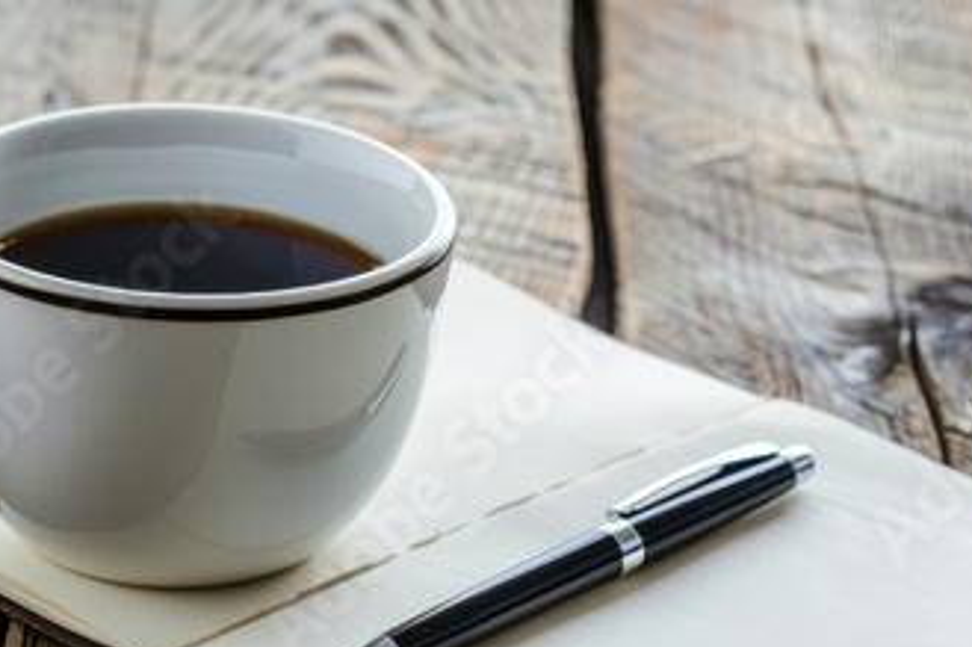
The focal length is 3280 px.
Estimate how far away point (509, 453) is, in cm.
67.4
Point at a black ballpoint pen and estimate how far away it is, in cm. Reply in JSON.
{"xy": [586, 556], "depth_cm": 61.7}
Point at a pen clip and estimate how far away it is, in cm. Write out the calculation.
Position in the image: (695, 477)
Endpoints: (607, 515), (778, 447)
Size in the image = √((778 − 607)² + (515 − 447)²) = 184 px
True size ≈ 3.7 cm
Distance from the camera = focal length × true size / size in the image = 3280 × 3.7 / 184 = 66.0 cm
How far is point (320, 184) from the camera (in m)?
0.643
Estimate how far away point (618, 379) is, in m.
0.713
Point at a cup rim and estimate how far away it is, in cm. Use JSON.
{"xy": [184, 299], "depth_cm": 57.3}
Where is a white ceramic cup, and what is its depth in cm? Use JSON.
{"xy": [161, 364], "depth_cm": 58.0}
